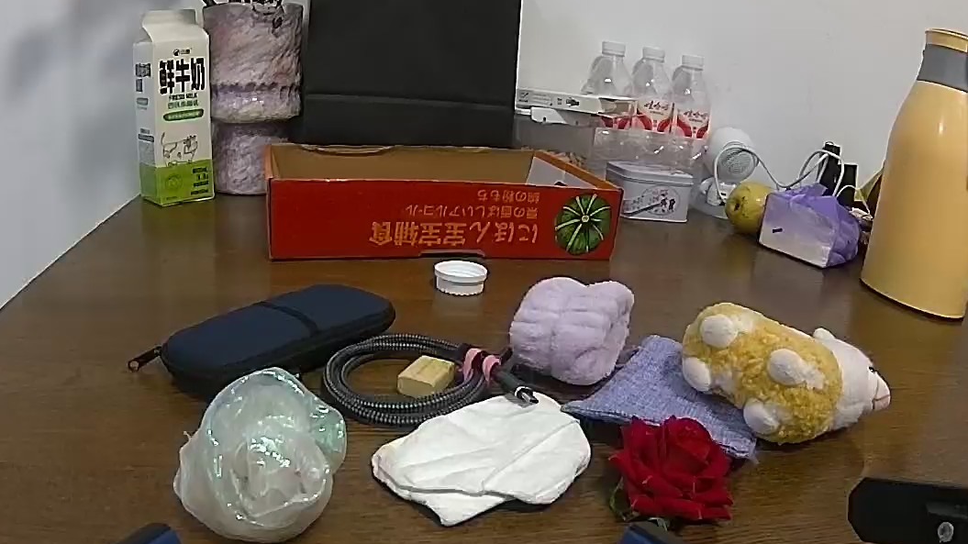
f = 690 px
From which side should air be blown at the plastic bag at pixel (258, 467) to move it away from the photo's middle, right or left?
right
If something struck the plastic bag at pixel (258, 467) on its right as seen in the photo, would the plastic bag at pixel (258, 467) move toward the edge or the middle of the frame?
the edge
